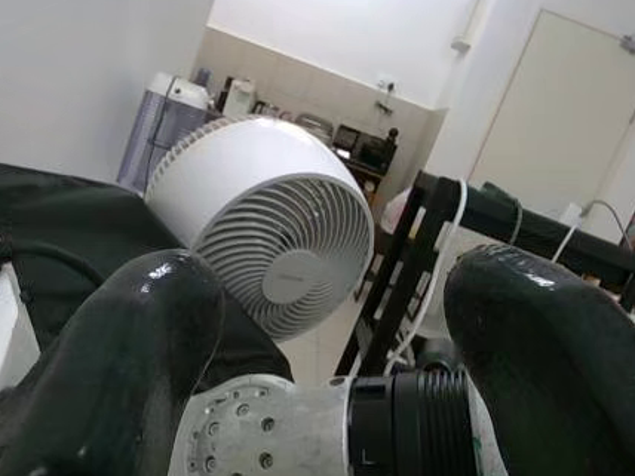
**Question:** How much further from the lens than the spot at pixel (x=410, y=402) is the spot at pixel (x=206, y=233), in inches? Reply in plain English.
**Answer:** It's 18.8 in farther away.

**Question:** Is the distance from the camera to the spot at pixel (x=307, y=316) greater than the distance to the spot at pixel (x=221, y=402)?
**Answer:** Yes.

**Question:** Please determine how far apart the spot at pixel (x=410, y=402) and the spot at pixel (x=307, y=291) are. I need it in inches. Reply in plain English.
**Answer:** They're about 24.3 in apart.

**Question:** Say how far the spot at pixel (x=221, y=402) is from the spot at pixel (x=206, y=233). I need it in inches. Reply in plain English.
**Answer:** The distance is about 18.3 in.

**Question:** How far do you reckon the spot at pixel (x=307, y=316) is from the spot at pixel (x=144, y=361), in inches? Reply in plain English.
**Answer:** Around 30.6 in.

